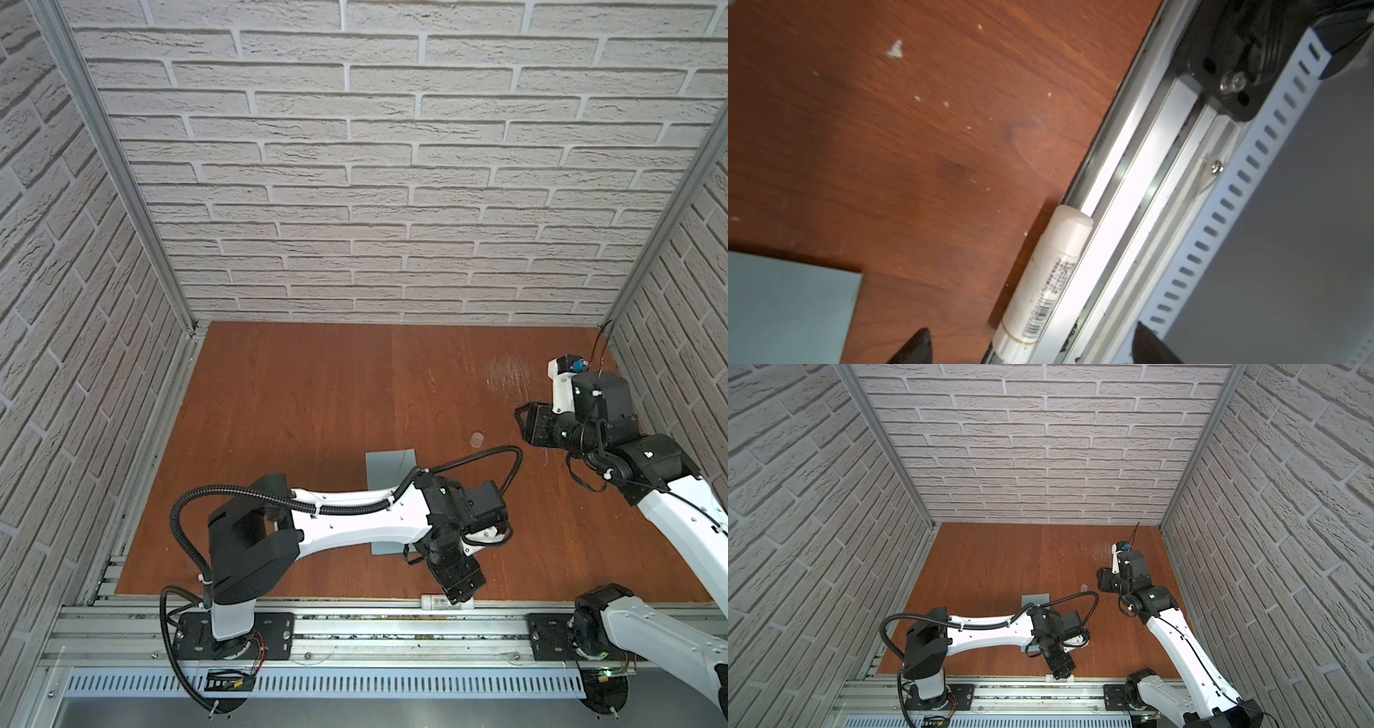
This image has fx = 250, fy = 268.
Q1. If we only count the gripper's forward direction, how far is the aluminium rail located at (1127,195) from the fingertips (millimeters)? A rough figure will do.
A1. About 89 mm along the axis.

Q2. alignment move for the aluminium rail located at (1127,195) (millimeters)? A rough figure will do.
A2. 65 mm to the right and 12 mm up.

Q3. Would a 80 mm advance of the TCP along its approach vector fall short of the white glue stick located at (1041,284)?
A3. nope

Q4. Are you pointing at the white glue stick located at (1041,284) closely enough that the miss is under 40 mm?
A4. yep

